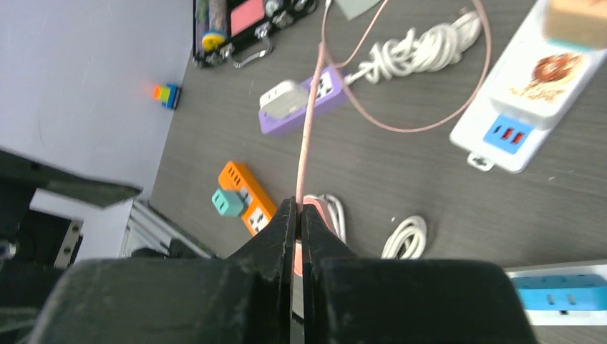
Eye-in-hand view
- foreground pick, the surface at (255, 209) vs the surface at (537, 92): The surface at (537, 92).
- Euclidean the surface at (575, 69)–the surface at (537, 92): 2.8 cm.
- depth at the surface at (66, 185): 24.4 cm.
